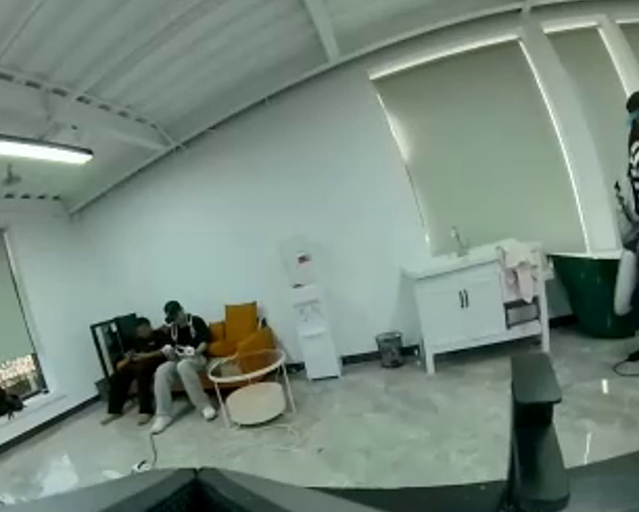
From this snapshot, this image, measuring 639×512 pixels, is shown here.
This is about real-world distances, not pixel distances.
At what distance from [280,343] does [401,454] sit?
181.6cm

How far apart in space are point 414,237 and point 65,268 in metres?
4.071

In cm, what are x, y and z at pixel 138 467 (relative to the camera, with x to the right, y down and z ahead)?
(-113.0, 143.3, 157.3)

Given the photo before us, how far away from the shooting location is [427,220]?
2.909m

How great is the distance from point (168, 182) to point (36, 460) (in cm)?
318.6

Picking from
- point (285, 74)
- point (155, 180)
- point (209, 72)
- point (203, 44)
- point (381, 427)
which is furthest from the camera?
point (155, 180)

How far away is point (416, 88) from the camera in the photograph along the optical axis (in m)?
2.879

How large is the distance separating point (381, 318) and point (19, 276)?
13.150 feet

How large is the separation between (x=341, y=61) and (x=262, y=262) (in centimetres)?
196.1

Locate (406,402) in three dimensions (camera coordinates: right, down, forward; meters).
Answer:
(0.627, 0.942, 2.070)

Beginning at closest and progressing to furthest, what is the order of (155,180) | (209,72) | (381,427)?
(381,427) → (209,72) → (155,180)

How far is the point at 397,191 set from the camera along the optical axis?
2.915 m

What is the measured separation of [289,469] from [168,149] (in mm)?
3139

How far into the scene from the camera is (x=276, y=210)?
307.7 cm

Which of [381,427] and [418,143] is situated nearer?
[381,427]

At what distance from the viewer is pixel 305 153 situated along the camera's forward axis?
301.3 cm

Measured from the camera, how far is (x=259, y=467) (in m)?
1.550

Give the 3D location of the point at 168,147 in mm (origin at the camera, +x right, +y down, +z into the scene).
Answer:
(-1489, -1198, 3016)

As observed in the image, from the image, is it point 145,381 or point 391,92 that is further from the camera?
point 391,92

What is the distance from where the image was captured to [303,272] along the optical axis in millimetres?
2810

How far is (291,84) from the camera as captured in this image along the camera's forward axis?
9.248 ft

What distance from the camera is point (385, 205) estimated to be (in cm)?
293.5

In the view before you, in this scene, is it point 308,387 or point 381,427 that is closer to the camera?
point 381,427
